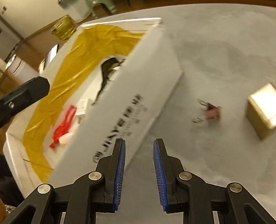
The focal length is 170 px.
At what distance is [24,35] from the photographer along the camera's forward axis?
12.733 feet

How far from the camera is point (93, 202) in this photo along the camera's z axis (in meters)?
0.067

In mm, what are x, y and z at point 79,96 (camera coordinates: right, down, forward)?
(-145, -37, 399)

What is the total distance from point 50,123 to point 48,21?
3616 mm

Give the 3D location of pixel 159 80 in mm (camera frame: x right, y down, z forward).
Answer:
(33, -47, 248)

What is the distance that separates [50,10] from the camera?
2490 millimetres

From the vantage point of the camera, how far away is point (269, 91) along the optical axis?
164mm

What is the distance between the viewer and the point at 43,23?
301.7 cm

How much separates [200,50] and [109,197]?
0.318m

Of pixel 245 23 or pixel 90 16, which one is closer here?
pixel 245 23

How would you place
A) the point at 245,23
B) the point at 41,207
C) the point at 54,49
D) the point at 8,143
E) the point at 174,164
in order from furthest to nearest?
the point at 54,49 > the point at 245,23 > the point at 8,143 > the point at 174,164 > the point at 41,207

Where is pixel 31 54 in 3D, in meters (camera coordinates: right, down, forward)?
(-2.135, -1.127, 2.734)

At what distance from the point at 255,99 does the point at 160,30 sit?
15.9cm

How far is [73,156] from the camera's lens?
6.65 inches

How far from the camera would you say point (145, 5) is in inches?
58.27

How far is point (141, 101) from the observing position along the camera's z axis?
22.6cm

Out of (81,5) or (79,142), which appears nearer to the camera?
(79,142)

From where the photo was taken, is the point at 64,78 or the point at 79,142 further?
the point at 64,78

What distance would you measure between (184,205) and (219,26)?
14.66 inches

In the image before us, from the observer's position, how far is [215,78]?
0.863 feet

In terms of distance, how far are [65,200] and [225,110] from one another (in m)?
0.238

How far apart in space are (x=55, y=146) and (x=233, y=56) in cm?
42.3

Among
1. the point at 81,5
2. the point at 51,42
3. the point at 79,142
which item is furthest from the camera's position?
the point at 51,42
